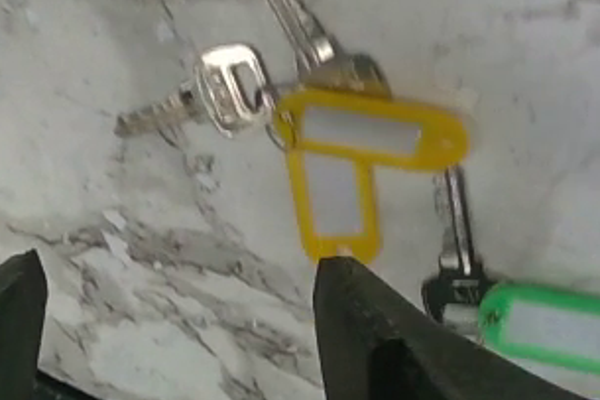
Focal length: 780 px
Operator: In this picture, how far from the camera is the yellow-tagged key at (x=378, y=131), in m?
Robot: About 0.199 m from the camera.
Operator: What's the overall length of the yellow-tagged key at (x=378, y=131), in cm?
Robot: Somewhere around 4.9 cm.
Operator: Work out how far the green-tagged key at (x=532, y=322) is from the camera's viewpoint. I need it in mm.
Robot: About 207 mm from the camera.
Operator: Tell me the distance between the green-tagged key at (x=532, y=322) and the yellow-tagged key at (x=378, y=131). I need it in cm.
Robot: Around 6.7 cm.
